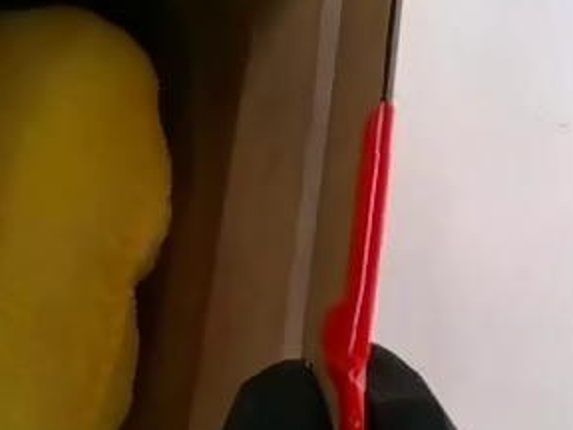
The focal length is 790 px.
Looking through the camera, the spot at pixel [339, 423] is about 0.07m away.
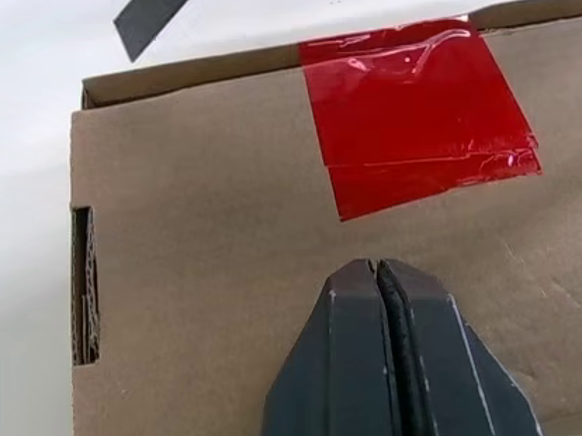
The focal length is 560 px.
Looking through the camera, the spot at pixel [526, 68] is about 0.13m away.
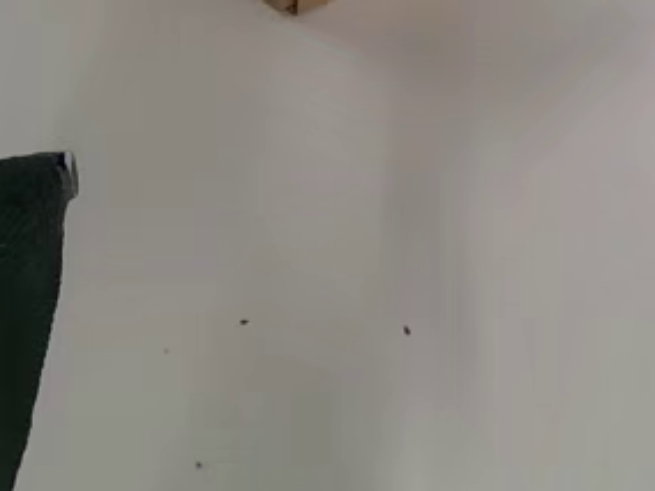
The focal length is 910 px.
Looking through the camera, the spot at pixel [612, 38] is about 0.28m away.
